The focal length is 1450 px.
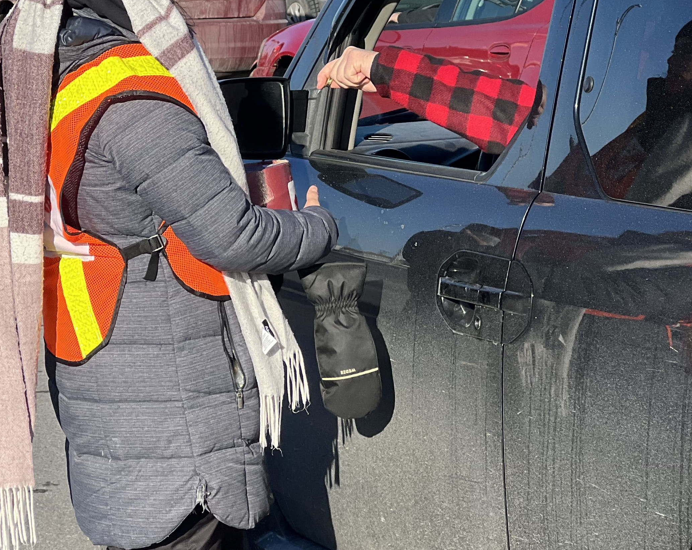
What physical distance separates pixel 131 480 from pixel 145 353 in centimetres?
25

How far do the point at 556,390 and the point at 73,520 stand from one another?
2641 millimetres

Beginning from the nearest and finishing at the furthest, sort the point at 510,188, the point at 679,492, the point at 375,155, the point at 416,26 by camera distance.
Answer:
the point at 679,492
the point at 510,188
the point at 375,155
the point at 416,26

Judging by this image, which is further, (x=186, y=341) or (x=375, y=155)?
(x=375, y=155)

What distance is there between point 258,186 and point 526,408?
753mm

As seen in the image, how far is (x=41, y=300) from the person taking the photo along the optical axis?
8.82 ft

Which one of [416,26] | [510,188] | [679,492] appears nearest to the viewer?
[679,492]

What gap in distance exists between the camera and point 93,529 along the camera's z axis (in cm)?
277

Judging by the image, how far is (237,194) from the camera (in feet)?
8.51

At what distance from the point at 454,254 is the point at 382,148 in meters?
0.79

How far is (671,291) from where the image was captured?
2321mm

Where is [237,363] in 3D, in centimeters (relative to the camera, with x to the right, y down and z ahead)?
(-21, 17, 275)

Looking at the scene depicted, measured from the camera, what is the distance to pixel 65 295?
274 centimetres

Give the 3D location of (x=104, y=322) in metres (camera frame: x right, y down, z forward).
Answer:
(-0.44, 0.09, 2.67)

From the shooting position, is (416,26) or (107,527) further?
(416,26)

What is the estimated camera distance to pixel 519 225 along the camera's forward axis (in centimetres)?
265

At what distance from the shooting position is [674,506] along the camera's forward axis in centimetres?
232

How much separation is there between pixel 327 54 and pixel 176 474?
3.89 ft

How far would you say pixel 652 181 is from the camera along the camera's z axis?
2.48 metres

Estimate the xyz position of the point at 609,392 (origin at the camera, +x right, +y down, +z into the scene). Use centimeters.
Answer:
(44, 20, 241)

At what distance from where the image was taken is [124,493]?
8.92 ft

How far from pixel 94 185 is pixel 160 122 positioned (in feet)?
0.57

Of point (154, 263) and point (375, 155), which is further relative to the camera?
point (375, 155)
